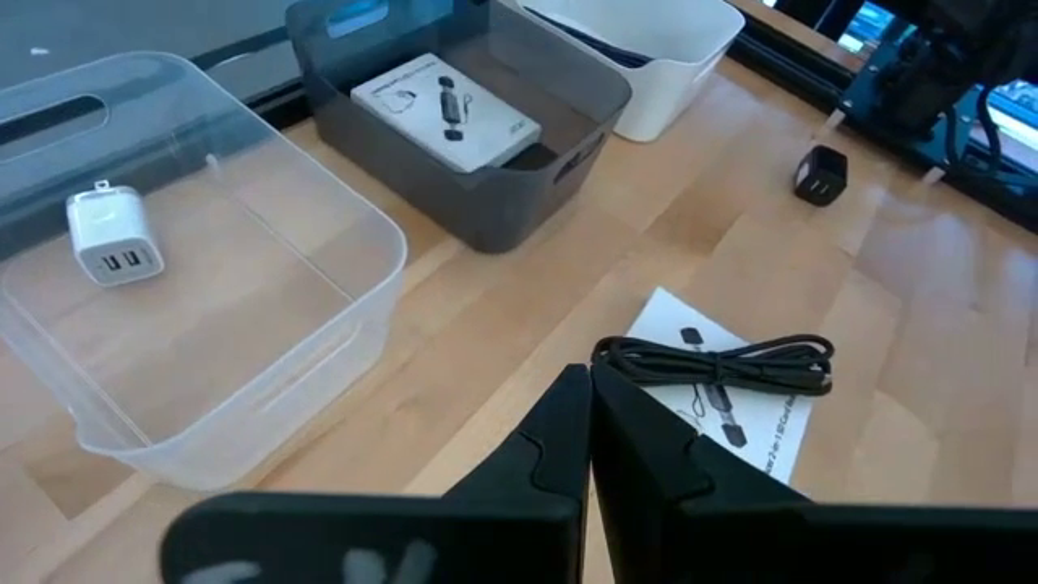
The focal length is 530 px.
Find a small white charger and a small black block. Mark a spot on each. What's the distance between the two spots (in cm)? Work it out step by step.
Small white charger: at (112, 242), depth ≈ 25.6 cm
Small black block: at (823, 174), depth ≈ 43.7 cm
Offset across the image ≈ 46.0 cm
Depth offset = 43.7 - 25.6 = 18.1 cm
Straight-line distance = √(offset across the image² + depth offset²) = √(46.0² + 18.1²) = 49.4 cm
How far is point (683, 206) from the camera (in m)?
0.417
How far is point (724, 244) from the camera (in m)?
0.402
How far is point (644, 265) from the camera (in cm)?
37.2
